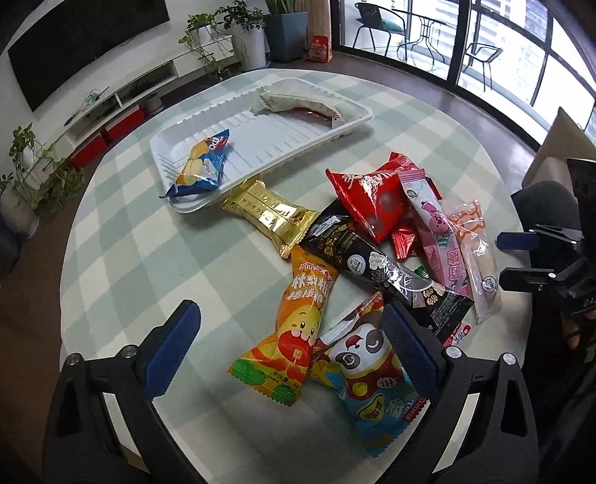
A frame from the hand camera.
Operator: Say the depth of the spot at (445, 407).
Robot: 3.9 centimeters
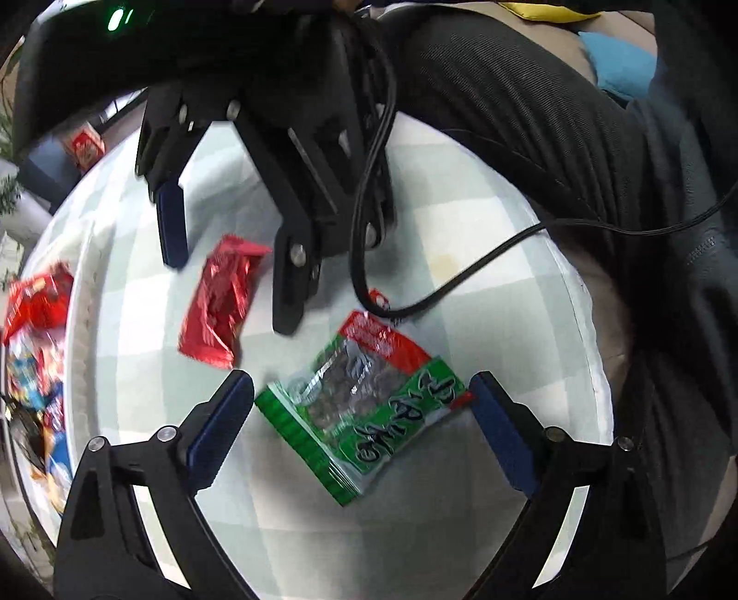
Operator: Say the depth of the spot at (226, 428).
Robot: 8.2 centimeters
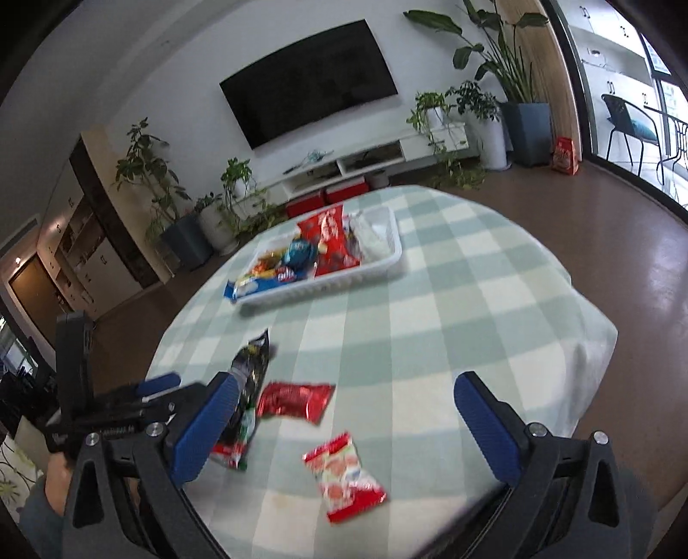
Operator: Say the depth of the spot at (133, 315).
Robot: 240.8 centimeters
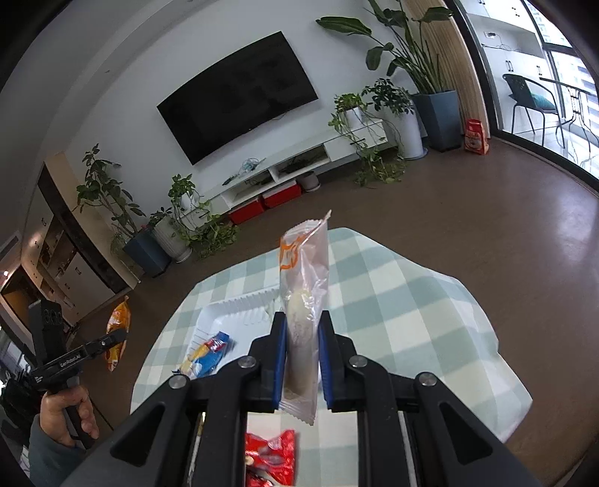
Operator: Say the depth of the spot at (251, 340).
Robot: 37.7 centimeters
